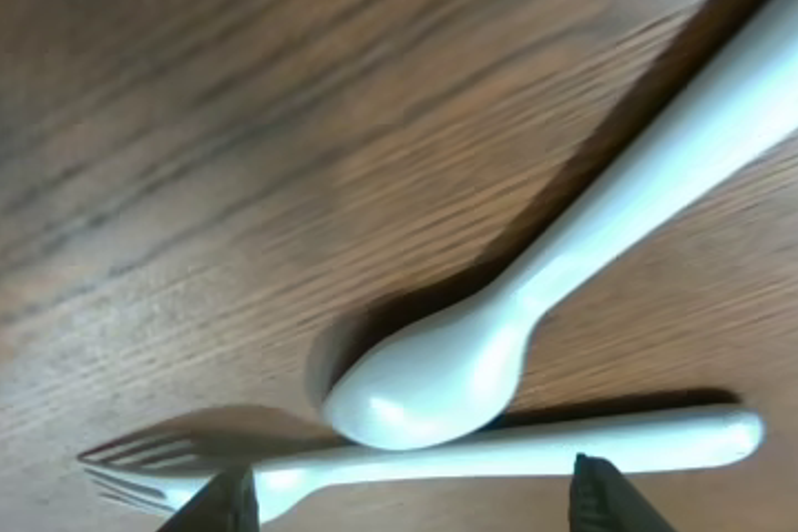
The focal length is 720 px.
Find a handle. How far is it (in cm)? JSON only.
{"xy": [701, 437], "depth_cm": 16.1}
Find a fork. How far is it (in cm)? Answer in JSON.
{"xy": [149, 473], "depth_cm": 17.8}
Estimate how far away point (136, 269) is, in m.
0.13
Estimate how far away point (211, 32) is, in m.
0.10
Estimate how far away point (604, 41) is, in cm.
10.1
